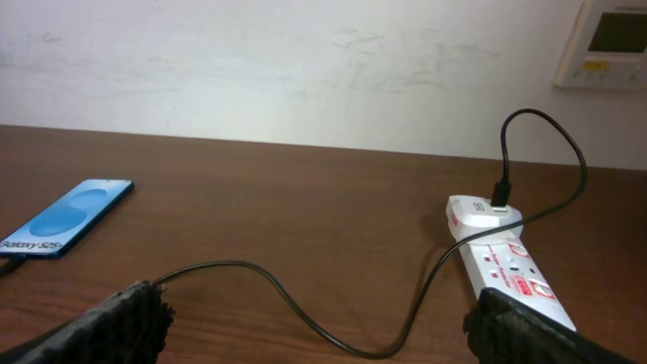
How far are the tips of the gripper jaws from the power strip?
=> roughly 29.3 centimetres
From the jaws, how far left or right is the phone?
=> left 30.5 centimetres
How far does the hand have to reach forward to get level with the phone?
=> roughly 23.6 centimetres
